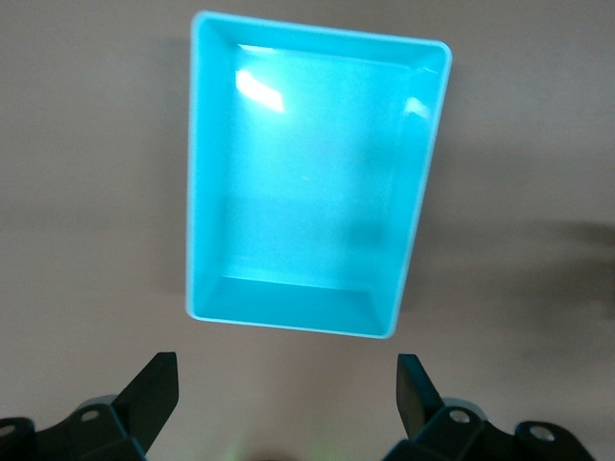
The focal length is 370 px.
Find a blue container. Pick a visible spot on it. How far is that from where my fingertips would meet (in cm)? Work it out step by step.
Where the fingertips would meet: at (287, 375), depth ≈ 16.4 cm
Blue container: at (314, 119), depth ≈ 45.9 cm
Forward = object depth - fingertip depth = 45.9 - 16.4 = 29.5 cm
Right of the fingertips ≈ 1.5 cm
Down from the fingertips ≈ -20.4 cm
Distance = sqrt(forward^2 + right^2 + down^2) = sqrt(29.5^2 + 1.5^2 + (-20.4)^2) = 35.9 cm
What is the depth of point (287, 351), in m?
0.567
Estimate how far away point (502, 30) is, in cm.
42.8
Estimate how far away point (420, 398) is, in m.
0.117
